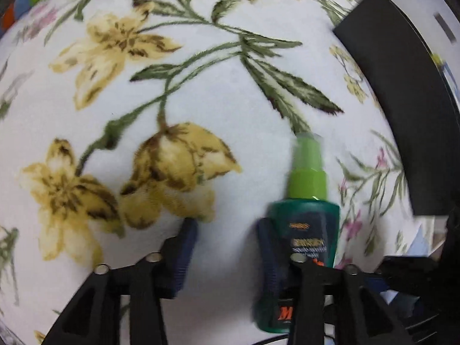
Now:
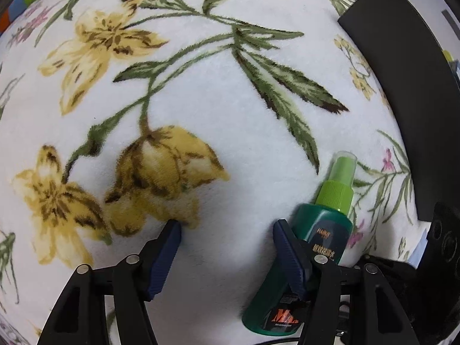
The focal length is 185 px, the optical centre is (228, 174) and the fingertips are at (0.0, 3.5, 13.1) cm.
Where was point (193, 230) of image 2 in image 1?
[209, 223]
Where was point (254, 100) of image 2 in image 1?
[261, 101]
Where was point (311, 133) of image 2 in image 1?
[311, 131]
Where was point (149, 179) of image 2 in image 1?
[166, 172]
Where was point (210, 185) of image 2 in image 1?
[225, 177]
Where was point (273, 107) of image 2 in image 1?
[278, 108]
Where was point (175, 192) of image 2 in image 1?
[191, 184]
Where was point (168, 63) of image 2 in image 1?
[183, 67]
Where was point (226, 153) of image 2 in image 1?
[238, 148]
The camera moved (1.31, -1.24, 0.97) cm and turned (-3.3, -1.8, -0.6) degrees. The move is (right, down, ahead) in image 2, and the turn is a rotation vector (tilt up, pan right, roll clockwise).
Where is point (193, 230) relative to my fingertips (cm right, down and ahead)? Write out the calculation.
In image 1: (209, 223)
Lens distortion: small
With the camera's turn undone = (209, 223) rotated by (3.3, 1.8, 0.6) degrees = (215, 211)
Parallax in x = 215 - 193 = 22 px
Pixels from centre = 215 - 228 = -13 px
Depth = (focal length * move right - pixels from centre * move ahead) / parallax = (185 * 1.31 - (-13) * 0.97) / 22 = (242.35 - (-12.61)) / 22 = 254.96 / 22 = 11.6 cm
Right of the camera: about -2.3 cm
Down from the camera: about 3.7 cm
Offset = (right, down, depth) - fingertips = (-2.3, 3.7, 11.6) - (0.0, 3.5, 13.1) = (-2.3, 0.2, -1.5) cm
If I closed now, would that point be between the fingertips? maybe
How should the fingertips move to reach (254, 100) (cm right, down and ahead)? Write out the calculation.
In image 1: (261, 101)
Lens distortion: small
With the camera's turn undone = (261, 101) rotated by (3.3, 1.8, 0.6) degrees = (269, 88)
Parallax in x = 269 - 254 = 15 px
Pixels from centre = 269 - 228 = 41 px
Depth = (focal length * move right - pixels from centre * move ahead) / parallax = (185 * 1.31 - 41 * 0.97) / 15 = (242.35 - 39.77) / 15 = 202.58 / 15 = 13.5 cm
Right of the camera: about 2.0 cm
Down from the camera: about -5.7 cm
Offset = (right, down, depth) - fingertips = (2.0, -5.7, 13.5) - (0.0, 3.5, 13.1) = (2.0, -9.2, 0.4) cm
If I closed now, would that point be between the fingertips? no
